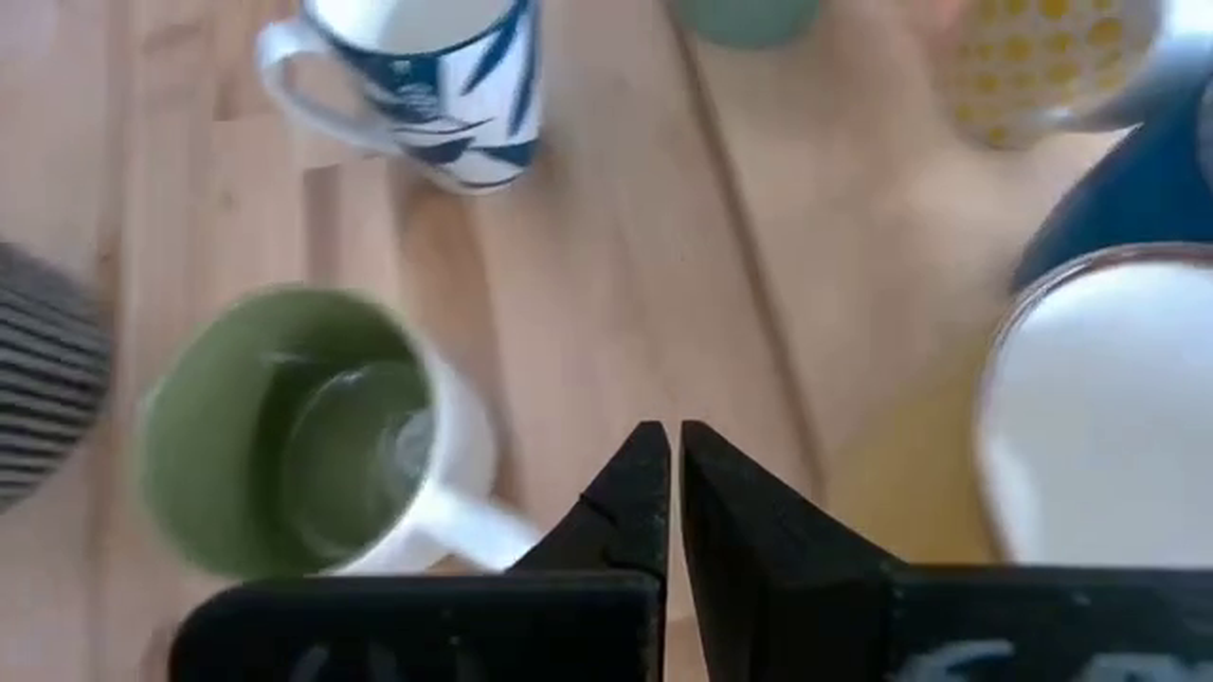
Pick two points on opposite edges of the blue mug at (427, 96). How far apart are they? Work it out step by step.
True span ≈ 10.6 cm
Opposite edges: (271, 96), (539, 96)
Span in the image = 539 − 271 = 268 px
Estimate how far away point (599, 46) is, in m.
0.346
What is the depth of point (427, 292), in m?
0.299
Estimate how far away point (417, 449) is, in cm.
26.9
